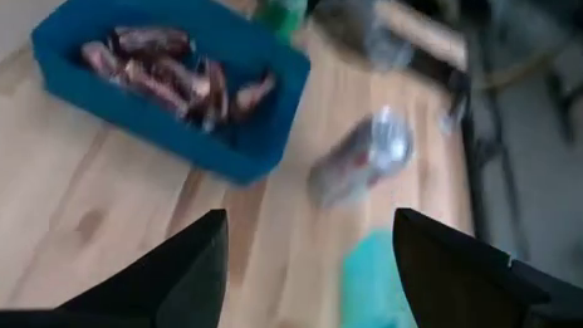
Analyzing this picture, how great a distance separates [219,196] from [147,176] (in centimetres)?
7.7

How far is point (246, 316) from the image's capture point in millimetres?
388

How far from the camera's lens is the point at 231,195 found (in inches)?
17.42

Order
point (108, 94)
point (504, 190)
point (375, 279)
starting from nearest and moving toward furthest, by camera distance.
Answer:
point (108, 94), point (375, 279), point (504, 190)

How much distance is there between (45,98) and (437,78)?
62.8 centimetres

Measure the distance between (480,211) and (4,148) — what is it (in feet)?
1.98

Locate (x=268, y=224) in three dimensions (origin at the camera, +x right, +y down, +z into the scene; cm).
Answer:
(-2.6, 6.6, 44.7)

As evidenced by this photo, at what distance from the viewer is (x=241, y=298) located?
394 millimetres

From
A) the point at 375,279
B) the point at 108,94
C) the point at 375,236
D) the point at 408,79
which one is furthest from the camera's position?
the point at 408,79

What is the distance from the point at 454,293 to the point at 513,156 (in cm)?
275.9

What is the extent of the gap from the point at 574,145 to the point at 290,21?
3.14m

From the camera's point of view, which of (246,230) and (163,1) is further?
(163,1)

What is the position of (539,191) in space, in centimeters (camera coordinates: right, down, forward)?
(146.9, 16.3, 245.0)

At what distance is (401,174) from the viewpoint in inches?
23.19

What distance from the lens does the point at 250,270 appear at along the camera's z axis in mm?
412

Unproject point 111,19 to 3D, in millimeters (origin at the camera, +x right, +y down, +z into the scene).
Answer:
(-215, -173, 474)

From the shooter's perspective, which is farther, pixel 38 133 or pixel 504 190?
pixel 504 190

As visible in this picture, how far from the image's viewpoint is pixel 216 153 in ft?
1.32

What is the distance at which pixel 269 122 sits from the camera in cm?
50.3

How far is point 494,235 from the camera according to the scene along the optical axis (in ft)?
1.97

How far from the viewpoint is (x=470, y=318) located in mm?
73

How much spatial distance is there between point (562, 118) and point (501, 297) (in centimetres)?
363.9

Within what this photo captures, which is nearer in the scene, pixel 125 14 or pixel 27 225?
pixel 27 225
